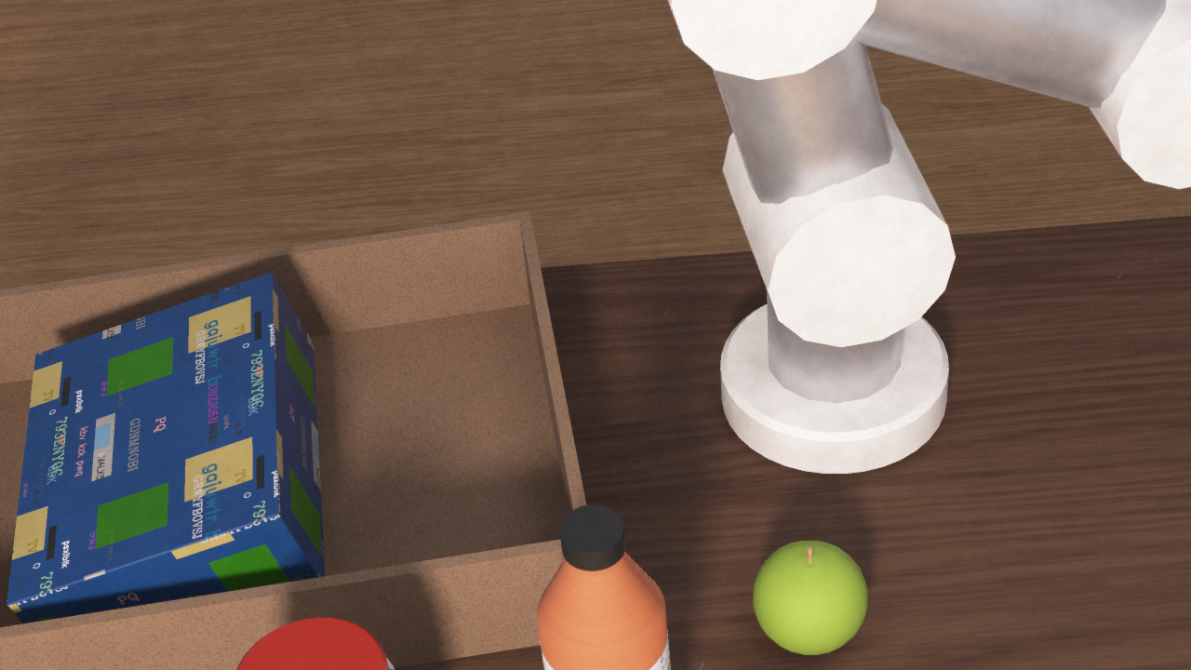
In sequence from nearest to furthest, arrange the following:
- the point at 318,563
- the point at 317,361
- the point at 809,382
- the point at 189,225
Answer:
1. the point at 318,563
2. the point at 809,382
3. the point at 317,361
4. the point at 189,225

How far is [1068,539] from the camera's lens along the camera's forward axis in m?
1.122

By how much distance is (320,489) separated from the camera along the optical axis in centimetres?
114.1

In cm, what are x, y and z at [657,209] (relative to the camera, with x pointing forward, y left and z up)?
(274.1, -8.7, 17.7)

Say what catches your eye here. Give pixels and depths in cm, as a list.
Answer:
- box (171, 460): 110.1 cm

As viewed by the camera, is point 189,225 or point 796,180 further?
point 189,225

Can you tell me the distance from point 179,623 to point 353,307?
31.2cm

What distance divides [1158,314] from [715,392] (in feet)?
0.967

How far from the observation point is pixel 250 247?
2745 millimetres

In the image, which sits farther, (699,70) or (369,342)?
(699,70)

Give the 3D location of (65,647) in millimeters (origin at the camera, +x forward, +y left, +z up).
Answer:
(1039, 284, -167)

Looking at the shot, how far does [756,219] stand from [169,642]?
39.9cm

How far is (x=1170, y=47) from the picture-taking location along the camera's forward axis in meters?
1.046

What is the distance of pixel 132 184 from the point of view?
288.2 cm

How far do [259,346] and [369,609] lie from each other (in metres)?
0.188

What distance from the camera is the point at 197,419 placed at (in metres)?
1.120

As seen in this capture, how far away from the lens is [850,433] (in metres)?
1.152

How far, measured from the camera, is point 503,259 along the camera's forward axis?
1.283 metres
